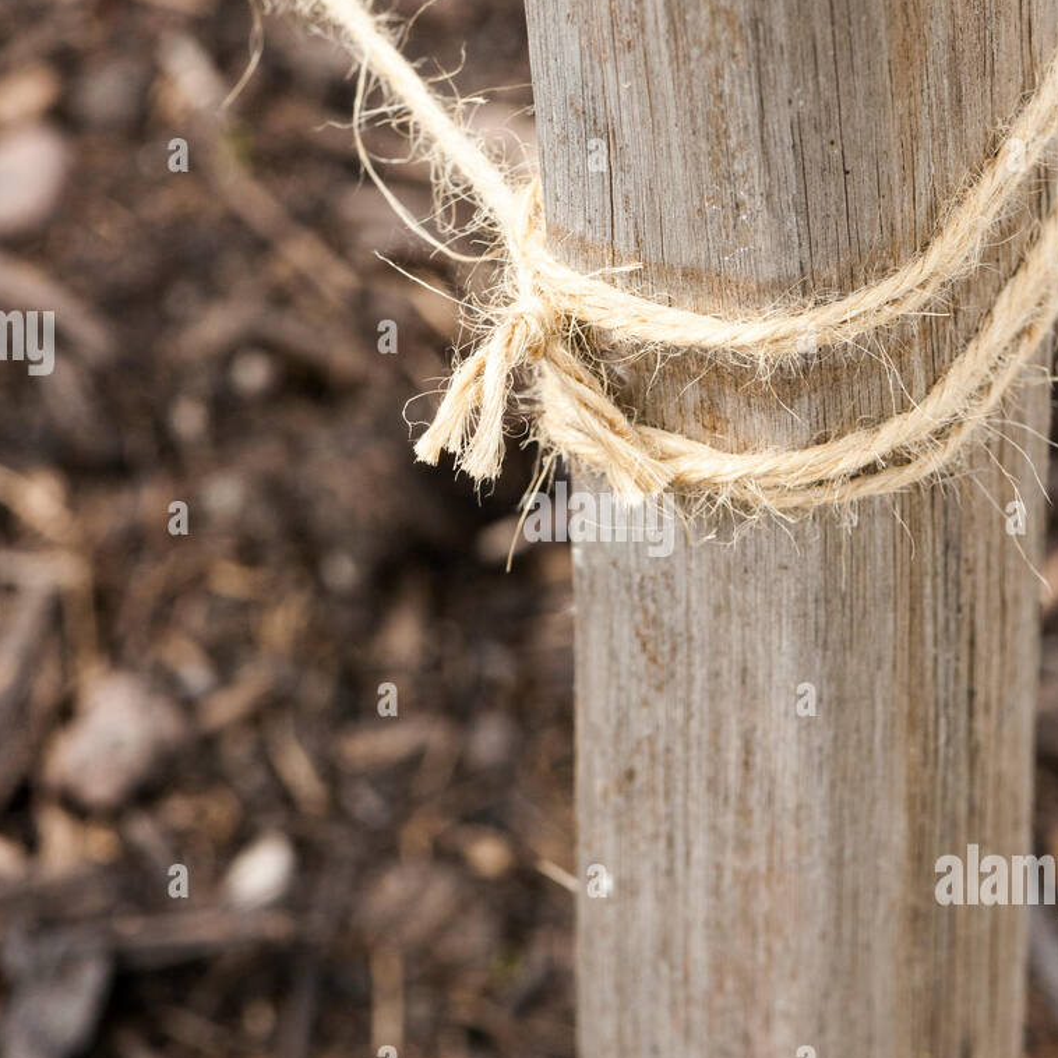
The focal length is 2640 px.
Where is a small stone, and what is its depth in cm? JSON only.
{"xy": [113, 743], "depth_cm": 38.2}
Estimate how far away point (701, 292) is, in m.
0.206
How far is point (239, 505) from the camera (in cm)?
40.4
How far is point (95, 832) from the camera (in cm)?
37.5
